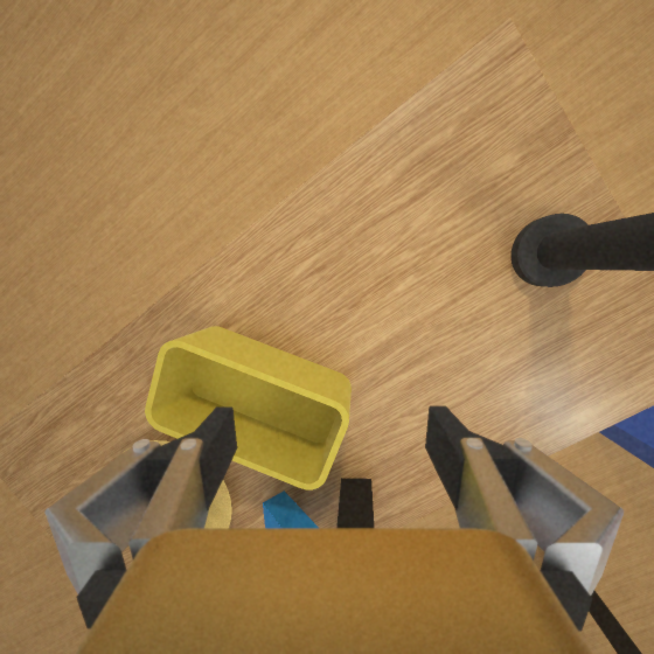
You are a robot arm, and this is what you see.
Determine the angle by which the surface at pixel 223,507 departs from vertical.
75 degrees
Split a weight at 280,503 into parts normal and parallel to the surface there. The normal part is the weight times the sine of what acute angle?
0 degrees
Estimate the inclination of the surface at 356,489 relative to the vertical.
0 degrees
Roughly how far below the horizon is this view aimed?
78 degrees
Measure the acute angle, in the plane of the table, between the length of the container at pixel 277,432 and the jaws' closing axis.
20 degrees
